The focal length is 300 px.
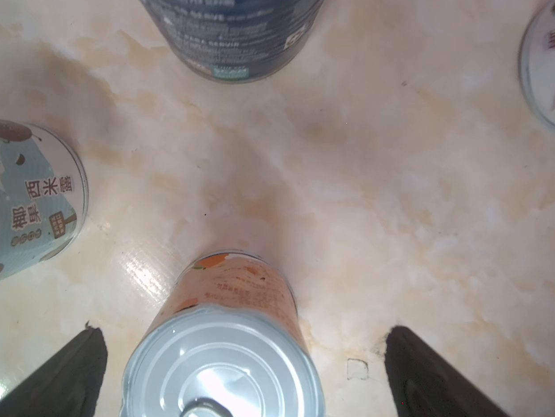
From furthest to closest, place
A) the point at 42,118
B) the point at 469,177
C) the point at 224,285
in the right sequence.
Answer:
the point at 469,177 → the point at 42,118 → the point at 224,285

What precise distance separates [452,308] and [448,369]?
0.382 ft

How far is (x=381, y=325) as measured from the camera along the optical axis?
0.183 m

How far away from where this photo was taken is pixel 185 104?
153 millimetres

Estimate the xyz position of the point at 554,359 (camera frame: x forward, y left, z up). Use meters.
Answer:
(0.196, -0.152, -0.077)

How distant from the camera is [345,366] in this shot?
0.184 meters

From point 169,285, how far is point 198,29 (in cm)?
12.8

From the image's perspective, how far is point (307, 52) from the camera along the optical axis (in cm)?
15.6

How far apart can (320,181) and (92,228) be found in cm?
12.9

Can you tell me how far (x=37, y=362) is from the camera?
0.543 ft

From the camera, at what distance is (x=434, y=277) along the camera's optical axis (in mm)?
182

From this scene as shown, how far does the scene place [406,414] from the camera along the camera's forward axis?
0.095 m

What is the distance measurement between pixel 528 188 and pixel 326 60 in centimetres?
12.8

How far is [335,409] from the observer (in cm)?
18.7

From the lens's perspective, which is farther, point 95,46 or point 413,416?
point 95,46

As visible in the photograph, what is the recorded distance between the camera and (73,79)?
0.472ft

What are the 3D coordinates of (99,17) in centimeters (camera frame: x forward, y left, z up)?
(14.1, 9.5, 9.6)

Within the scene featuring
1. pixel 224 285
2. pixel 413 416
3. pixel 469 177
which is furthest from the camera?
pixel 469 177

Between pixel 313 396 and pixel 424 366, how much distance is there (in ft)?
0.153

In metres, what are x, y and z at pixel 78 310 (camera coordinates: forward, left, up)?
(0.164, 0.114, -0.054)

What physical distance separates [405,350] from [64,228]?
150 millimetres

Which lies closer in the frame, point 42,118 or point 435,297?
point 42,118
